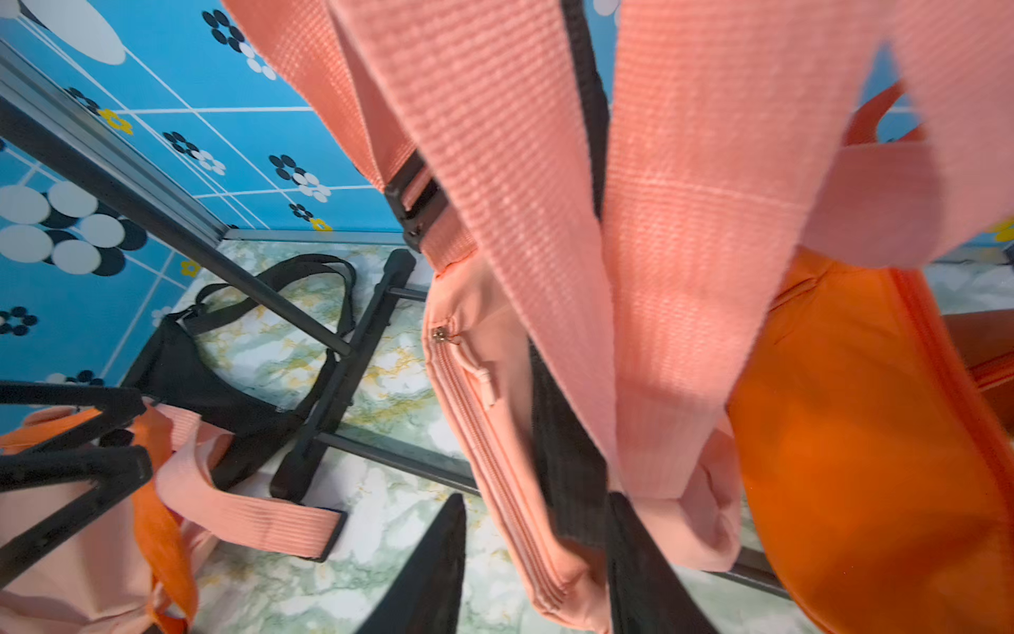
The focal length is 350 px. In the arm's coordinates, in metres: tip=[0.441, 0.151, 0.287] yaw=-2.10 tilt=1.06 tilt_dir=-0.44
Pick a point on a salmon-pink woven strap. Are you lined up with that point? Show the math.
Salmon-pink woven strap: at (265, 524)
Where the gripper would land if it went straight down: (575, 549)
Offset right in the image ≈ -0.281 m
Offset up in the image ≈ 0.014 m
Image right, in the arm's axes = (cos(yaw), sin(yaw)) = (cos(-2.10), sin(-2.10)) = (-0.505, -0.863)
Image up, in the arm's axes = (-sin(yaw), cos(yaw)) = (0.863, -0.505)
Move = offset right × image right + offset up × image up = -0.281 × (-0.505, -0.863) + 0.014 × (0.863, -0.505) = (0.154, 0.235) m
New position = tip + move = (0.441, 0.151) + (0.154, 0.235) = (0.595, 0.386) m
Distance to move = √(0.154² + 0.235²) = 0.281 m
Lined up (within 0.02 m)? 0.281 ≥ 0.02, so no
